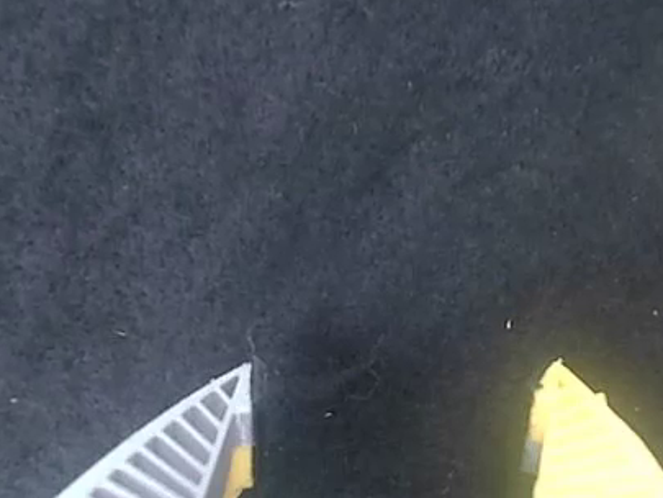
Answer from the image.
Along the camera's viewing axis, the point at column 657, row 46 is 13.0 centimeters out.
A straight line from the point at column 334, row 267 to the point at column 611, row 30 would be 6.3 centimeters long.
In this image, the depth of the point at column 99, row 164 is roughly 13.0 centimeters.
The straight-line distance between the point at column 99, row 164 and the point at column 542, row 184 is 7.7 centimeters.
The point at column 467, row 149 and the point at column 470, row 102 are 0.8 centimeters apart.
